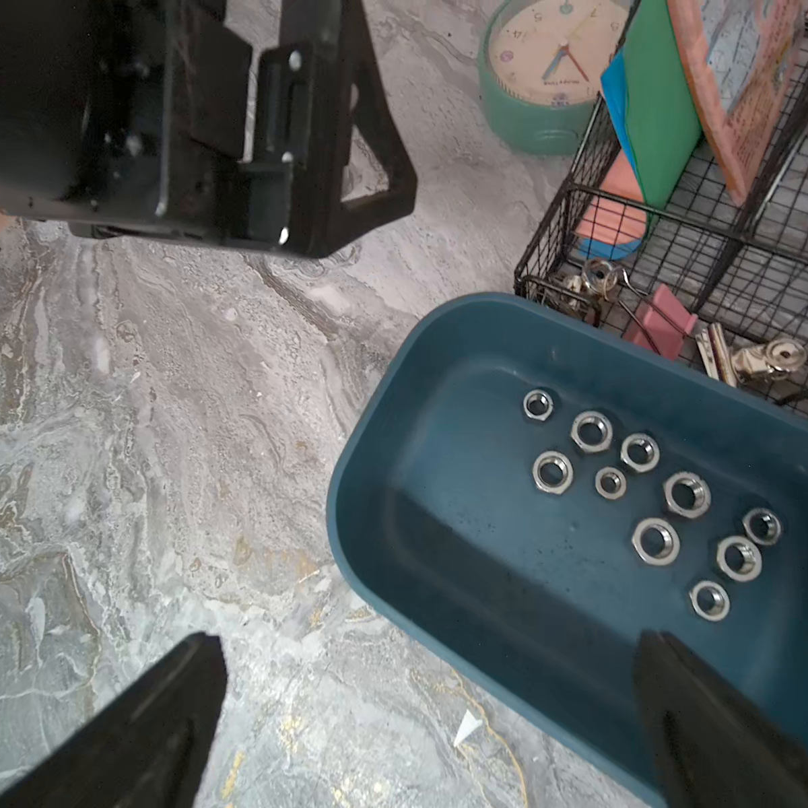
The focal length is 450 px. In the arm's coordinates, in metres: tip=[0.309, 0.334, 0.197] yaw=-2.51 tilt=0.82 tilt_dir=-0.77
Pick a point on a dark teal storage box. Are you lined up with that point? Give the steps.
Dark teal storage box: at (506, 570)
Going straight down, the gripper lands at: (491, 604)
Offset right in the picture ≈ 0.009 m
Offset up in the picture ≈ 0.019 m
Picture right, in the arm's axes = (cos(yaw), sin(yaw)) = (cos(-2.51), sin(-2.51)) = (-0.807, -0.590)
Picture up, in the arm's axes = (-sin(yaw), cos(yaw)) = (0.590, -0.807)
Move = offset right * picture right + offset up * picture up = 0.009 * (-0.807, -0.590) + 0.019 * (0.590, -0.807) = (0.004, -0.021) m
Target = tip + move = (0.309, 0.334) + (0.004, -0.021) = (0.313, 0.313) m
Distance to move = sqrt(0.004^2 + (-0.021)^2) = 0.021 m
Lined up (within 0.02 m)? 0.021 >= 0.02, so no
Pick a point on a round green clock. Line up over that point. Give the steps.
Round green clock: at (550, 40)
Going straight down, the gripper lands at: (491, 604)
Offset right in the picture ≈ 0.060 m
Offset up in the picture ≈ 0.366 m
Picture right, in the arm's axes = (cos(yaw), sin(yaw)) = (cos(-2.51), sin(-2.51)) = (-0.807, -0.590)
Picture up, in the arm's axes = (-sin(yaw), cos(yaw)) = (0.590, -0.807)
Move = offset right * picture right + offset up * picture up = 0.060 * (-0.807, -0.590) + 0.366 * (0.590, -0.807) = (0.168, -0.331) m
Target = tip + move = (0.309, 0.334) + (0.168, -0.331) = (0.477, 0.003) m
Distance to move = sqrt(0.168^2 + (-0.331)^2) = 0.371 m
Lined up before the move (within 0.02 m)? 0.371 >= 0.02, so no
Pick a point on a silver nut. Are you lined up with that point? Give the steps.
Silver nut: at (658, 531)
Going straight down, the gripper lands at: (491, 604)
Offset right in the picture ≈ 0.096 m
Offset up in the picture ≈ 0.039 m
Picture right, in the arm's axes = (cos(yaw), sin(yaw)) = (cos(-2.51), sin(-2.51)) = (-0.807, -0.590)
Picture up, in the arm's axes = (-sin(yaw), cos(yaw)) = (0.590, -0.807)
Move = offset right * picture right + offset up * picture up = 0.096 * (-0.807, -0.590) + 0.039 * (0.590, -0.807) = (-0.054, -0.088) m
Target = tip + move = (0.309, 0.334) + (-0.054, -0.088) = (0.255, 0.246) m
Distance to move = sqrt((-0.054)^2 + (-0.088)^2) = 0.103 m
Lined up (within 0.02 m)? 0.103 >= 0.02, so no
